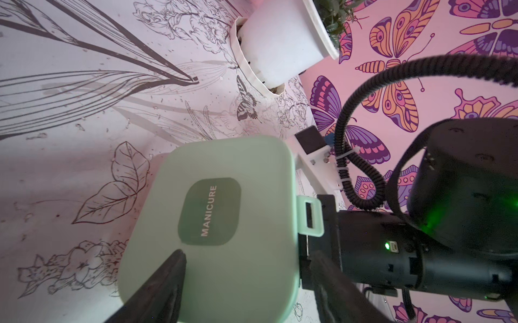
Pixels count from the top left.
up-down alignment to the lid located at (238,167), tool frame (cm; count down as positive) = -2.7
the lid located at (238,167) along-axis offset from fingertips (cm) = 4.6
